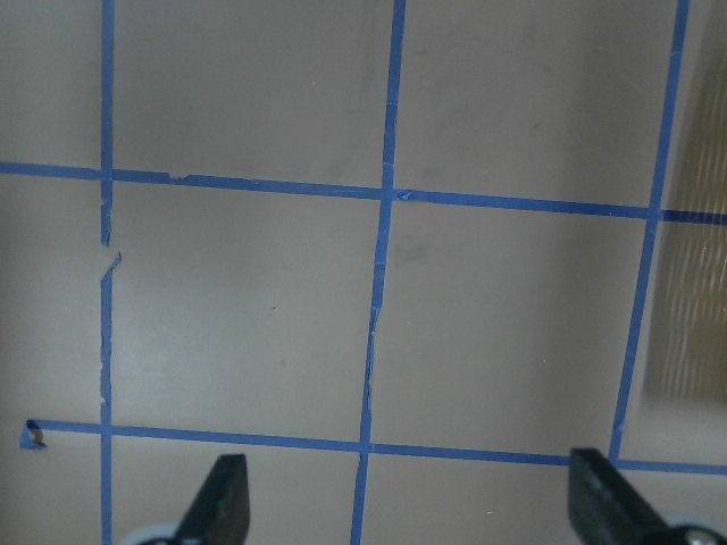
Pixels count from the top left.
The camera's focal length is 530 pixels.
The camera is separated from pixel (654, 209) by forty-seven centimetres.
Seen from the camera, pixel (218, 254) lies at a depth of forty-seven centimetres.
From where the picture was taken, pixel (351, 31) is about forty-four centimetres away.
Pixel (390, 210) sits forty-seven centimetres from the camera.
